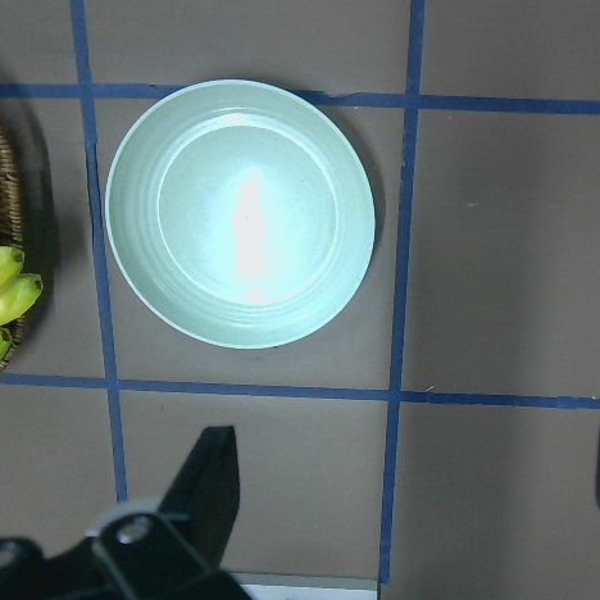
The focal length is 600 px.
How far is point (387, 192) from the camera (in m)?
0.453
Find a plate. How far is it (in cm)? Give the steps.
Pixel: (241, 205)
Edges: (105, 214), (373, 214)
Size in pixels = 373 - 105 = 268 px
Actual size: about 19.5 cm
Depth = focal length * actual size / size in pixels = 600 * 19.5 / 268 = 43.7 cm
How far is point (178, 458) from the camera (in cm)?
52.4
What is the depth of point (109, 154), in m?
0.448
